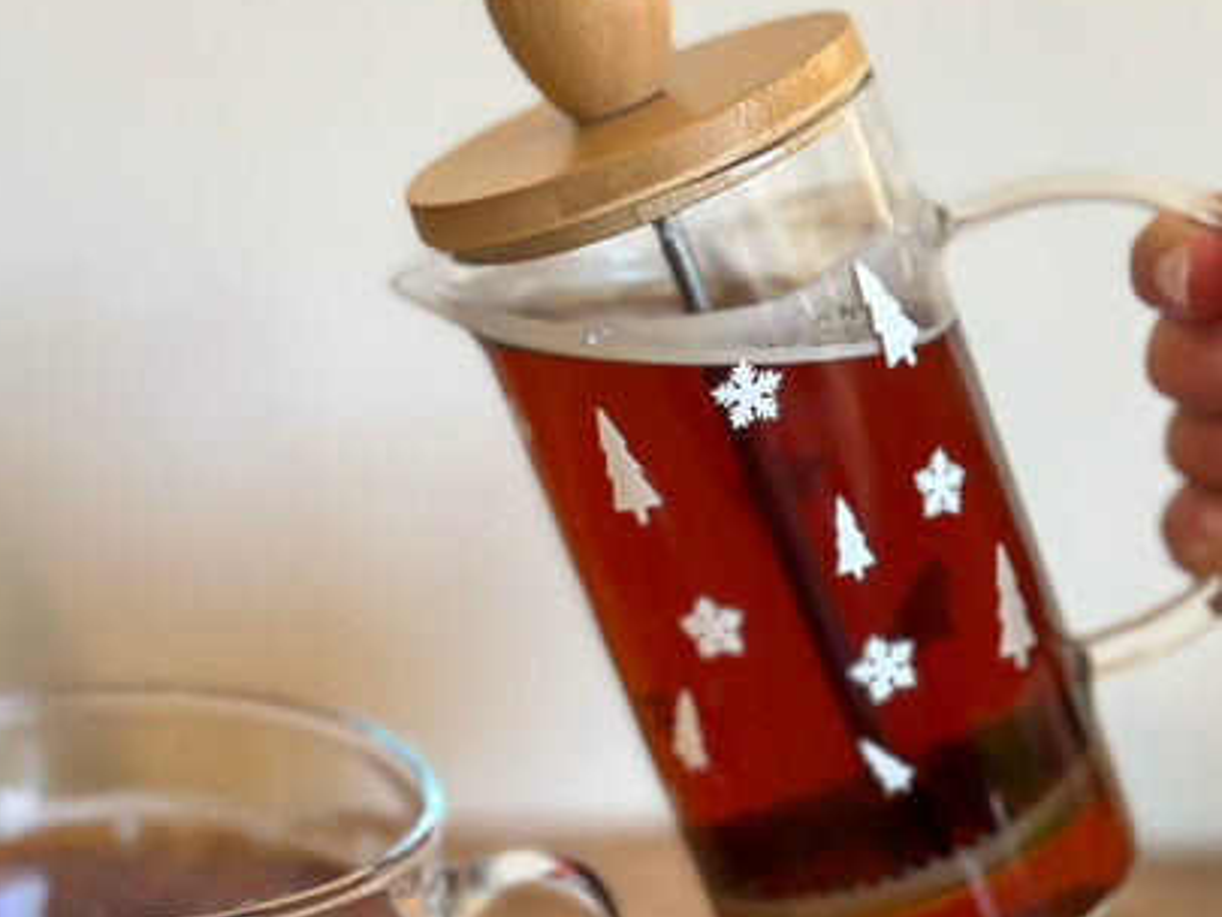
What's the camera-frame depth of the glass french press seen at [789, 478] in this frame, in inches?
22 inches.
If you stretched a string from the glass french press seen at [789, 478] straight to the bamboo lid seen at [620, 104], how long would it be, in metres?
0.07 metres.
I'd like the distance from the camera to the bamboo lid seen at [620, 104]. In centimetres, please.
56 centimetres.
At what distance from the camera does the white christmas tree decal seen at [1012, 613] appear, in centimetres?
58 centimetres.
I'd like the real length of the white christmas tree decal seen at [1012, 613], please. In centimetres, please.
2 centimetres.
